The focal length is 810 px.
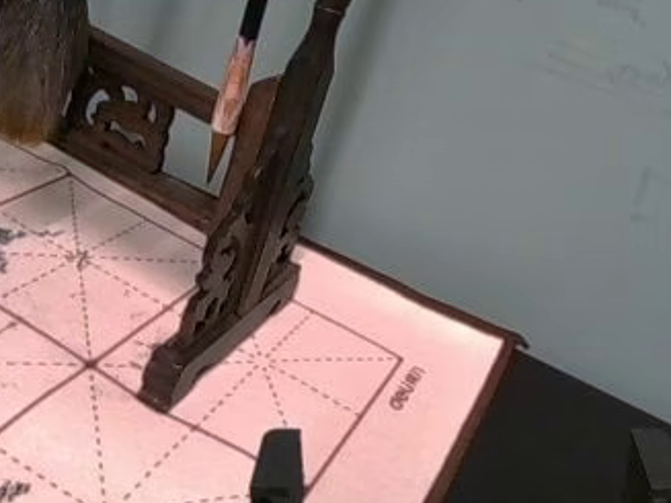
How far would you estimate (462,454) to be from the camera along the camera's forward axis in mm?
344

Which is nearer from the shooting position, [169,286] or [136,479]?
[136,479]

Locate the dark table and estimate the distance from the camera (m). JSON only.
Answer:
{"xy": [567, 477], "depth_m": 0.349}

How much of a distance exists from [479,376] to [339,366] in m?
0.071

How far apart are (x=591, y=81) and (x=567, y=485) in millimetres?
184

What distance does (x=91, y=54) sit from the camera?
33.2 cm

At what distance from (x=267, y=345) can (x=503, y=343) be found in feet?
0.417

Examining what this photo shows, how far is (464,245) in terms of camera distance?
1.388 ft

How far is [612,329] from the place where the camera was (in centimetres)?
40.9

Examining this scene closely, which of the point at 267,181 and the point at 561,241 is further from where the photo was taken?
the point at 561,241

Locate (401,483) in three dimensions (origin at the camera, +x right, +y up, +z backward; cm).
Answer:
(2.7, -9.1, -32.3)

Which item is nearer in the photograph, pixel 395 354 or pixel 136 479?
pixel 136 479

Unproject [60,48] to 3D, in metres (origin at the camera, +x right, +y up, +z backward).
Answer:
(-0.103, 0.077, -0.314)

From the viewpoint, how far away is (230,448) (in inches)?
12.45

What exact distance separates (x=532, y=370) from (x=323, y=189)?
0.146 meters

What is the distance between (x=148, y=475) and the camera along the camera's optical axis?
296 mm

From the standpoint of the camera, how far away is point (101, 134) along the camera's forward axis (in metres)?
0.349

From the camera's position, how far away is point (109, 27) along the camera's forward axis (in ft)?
1.501
